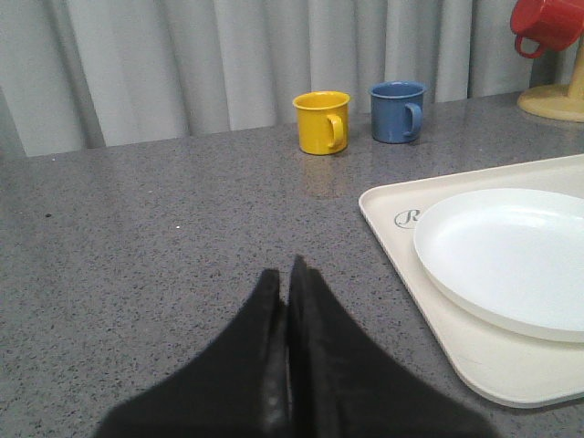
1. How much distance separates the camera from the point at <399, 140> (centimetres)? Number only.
61.5
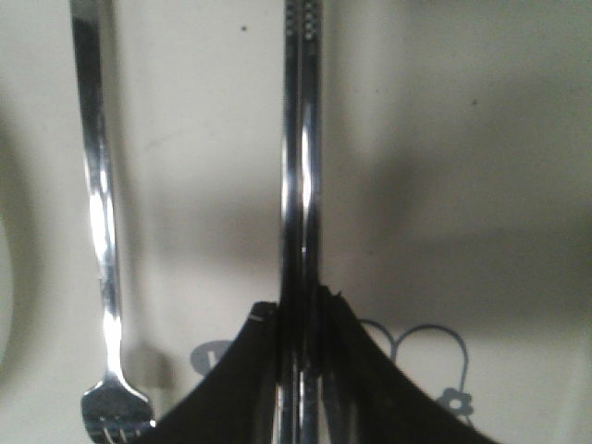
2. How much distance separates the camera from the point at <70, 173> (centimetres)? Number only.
13.8
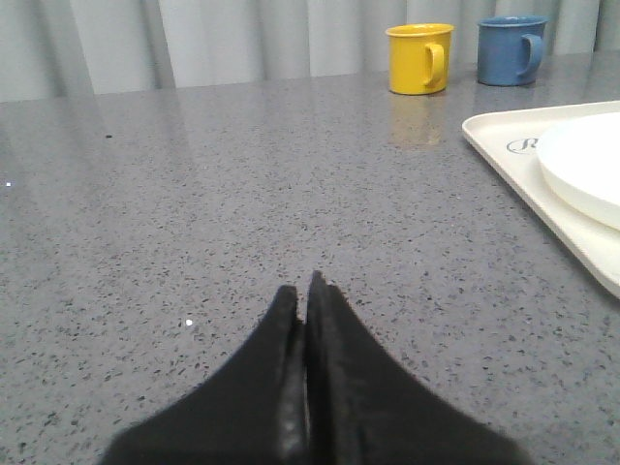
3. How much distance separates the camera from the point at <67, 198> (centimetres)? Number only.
36.9
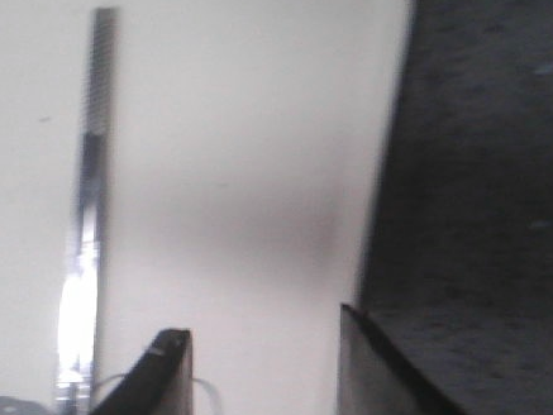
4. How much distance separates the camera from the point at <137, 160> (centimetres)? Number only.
20.8
